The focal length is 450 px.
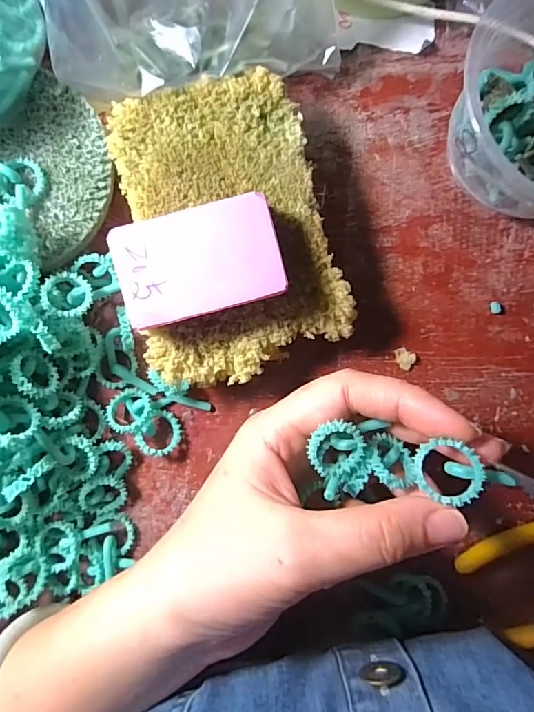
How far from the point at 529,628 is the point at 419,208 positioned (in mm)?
226

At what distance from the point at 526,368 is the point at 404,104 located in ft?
0.535

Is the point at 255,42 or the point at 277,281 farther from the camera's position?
the point at 255,42

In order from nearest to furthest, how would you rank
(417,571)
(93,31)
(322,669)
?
(93,31)
(322,669)
(417,571)

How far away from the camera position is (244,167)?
7.89 inches

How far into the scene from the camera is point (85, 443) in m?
0.213

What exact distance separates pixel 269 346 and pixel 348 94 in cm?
15.7

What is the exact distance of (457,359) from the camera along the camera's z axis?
0.824 ft

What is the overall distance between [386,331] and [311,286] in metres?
0.064

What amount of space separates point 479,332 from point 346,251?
86mm

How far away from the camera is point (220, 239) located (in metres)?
0.182

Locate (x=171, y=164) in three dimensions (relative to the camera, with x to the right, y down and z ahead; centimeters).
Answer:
(-4.4, -8.9, 19.8)

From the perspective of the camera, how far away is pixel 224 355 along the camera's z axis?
0.692 ft

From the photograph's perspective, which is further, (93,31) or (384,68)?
(384,68)

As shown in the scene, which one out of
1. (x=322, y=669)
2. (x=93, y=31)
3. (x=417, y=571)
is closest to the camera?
(x=93, y=31)

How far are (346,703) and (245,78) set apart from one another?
0.270 m

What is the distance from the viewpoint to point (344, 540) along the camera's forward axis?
0.504 ft

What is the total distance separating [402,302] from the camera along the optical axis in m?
0.248

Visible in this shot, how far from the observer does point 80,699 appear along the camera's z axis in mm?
174

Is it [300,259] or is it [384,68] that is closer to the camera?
[300,259]

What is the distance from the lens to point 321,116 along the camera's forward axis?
9.72 inches

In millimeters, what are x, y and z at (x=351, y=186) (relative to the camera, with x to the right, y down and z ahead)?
(47, -96, 247)

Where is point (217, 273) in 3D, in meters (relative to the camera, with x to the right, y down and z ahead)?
(-0.021, -0.035, 0.183)
